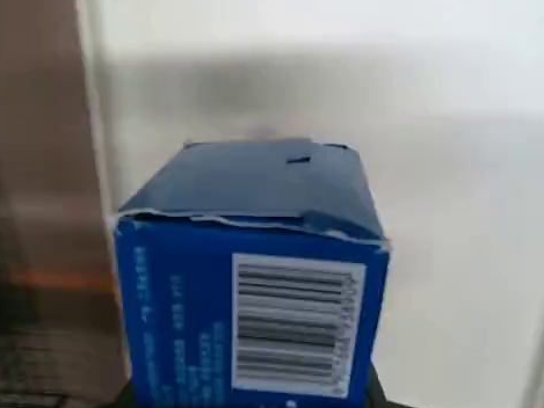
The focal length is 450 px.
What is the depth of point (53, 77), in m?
0.236
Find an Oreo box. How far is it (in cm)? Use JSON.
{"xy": [253, 246], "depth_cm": 8.3}
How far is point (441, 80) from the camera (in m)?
0.214
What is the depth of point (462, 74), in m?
0.212
